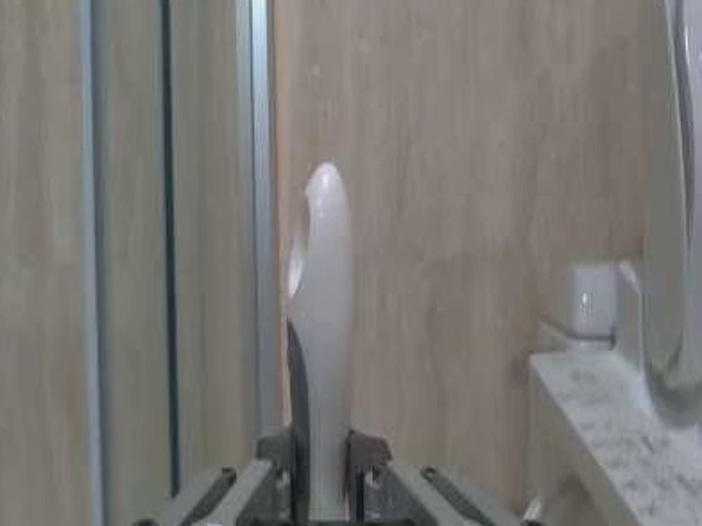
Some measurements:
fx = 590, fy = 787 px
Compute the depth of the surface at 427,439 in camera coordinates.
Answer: 86.5 cm
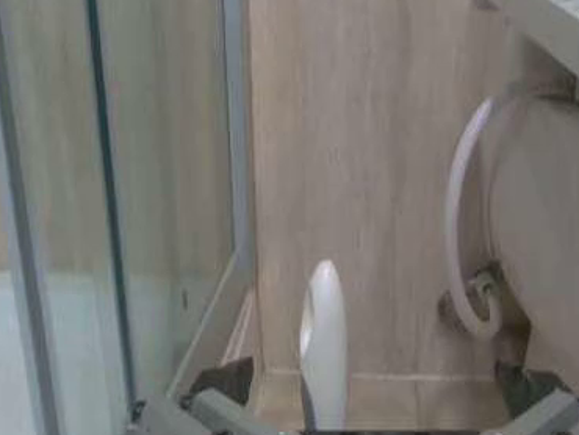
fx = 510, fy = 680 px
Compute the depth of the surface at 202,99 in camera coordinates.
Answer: 72.9 cm
